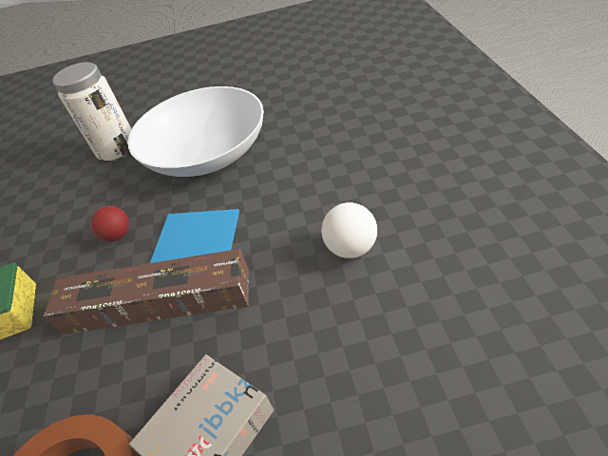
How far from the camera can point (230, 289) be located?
16.73 inches

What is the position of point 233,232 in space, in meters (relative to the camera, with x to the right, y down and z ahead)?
(-0.082, 0.005, 0.517)

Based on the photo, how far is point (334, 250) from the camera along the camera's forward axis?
0.446 m

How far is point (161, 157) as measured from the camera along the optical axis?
630mm

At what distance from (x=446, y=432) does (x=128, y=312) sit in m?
0.306

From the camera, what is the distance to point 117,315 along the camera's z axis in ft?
1.450

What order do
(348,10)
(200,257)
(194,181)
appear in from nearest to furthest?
(200,257), (194,181), (348,10)

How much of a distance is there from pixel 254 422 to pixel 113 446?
111 mm

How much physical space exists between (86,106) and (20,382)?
0.350m

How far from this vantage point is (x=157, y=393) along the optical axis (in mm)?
399

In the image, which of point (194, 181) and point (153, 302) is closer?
point (153, 302)

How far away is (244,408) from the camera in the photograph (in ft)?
1.130

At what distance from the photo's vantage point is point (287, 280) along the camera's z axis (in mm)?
462

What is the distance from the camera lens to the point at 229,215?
1.765 feet

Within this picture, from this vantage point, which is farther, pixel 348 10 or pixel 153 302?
pixel 348 10

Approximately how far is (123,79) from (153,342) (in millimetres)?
603

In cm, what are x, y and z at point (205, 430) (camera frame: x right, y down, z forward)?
(-7.4, 15.3, 33.7)

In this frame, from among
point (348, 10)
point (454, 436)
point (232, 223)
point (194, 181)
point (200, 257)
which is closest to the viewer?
point (454, 436)

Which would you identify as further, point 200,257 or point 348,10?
point 348,10

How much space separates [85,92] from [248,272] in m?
0.337

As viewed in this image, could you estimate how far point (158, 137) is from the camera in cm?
65.0

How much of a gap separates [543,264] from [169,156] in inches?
19.35

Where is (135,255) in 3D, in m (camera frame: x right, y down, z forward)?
(-0.197, 0.032, 0.522)
